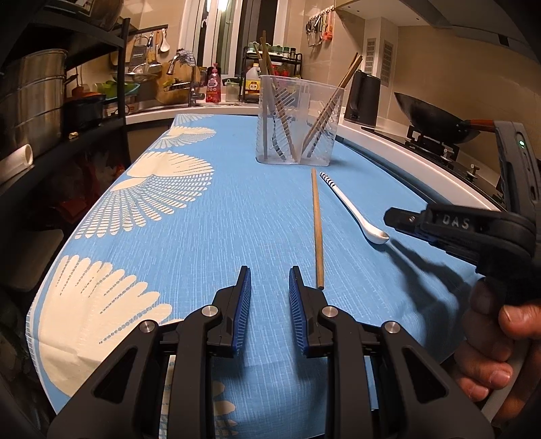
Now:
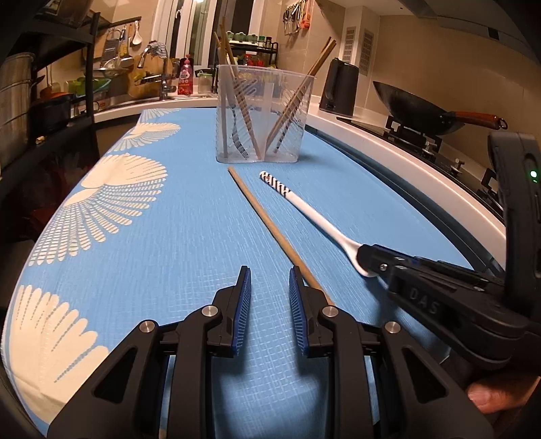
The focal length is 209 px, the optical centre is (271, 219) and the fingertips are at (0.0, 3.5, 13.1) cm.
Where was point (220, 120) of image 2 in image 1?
[262, 125]
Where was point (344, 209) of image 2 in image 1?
[373, 205]
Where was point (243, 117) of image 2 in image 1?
[282, 123]
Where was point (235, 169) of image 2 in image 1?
[276, 169]
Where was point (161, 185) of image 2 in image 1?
[210, 178]
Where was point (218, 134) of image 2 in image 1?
[259, 138]
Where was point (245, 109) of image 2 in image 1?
[284, 116]
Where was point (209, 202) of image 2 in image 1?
[258, 192]
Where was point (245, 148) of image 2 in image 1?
[283, 152]
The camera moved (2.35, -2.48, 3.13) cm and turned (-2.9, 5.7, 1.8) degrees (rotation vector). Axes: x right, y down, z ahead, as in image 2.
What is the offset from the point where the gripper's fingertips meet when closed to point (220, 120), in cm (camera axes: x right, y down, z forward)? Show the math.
Match in image 1: (262, 125)
Lens distortion: too large to triangulate
Depth by eye ~ 27.5 cm
Right of the camera ~ -7.4 cm
Down from the camera ~ -14.7 cm
From the fingertips = (right, down, depth) - fingertips = (-7.4, -14.7, 27.5) - (0.0, 3.5, 13.1) = (-7.4, -18.2, 14.4) cm
Would the fingertips close on that exact spot? no
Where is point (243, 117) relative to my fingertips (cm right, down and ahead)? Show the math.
Match in image 1: (282, 123)
Lens distortion: too large to triangulate
Depth by eye ~ 27.9 cm
Right of the camera ~ -4.0 cm
Down from the camera ~ -15.2 cm
From the fingertips = (right, down, depth) - fingertips = (-4.0, -15.2, 27.9) - (0.0, 3.5, 13.1) = (-4.0, -18.7, 14.8) cm
Would the fingertips close on that exact spot? no
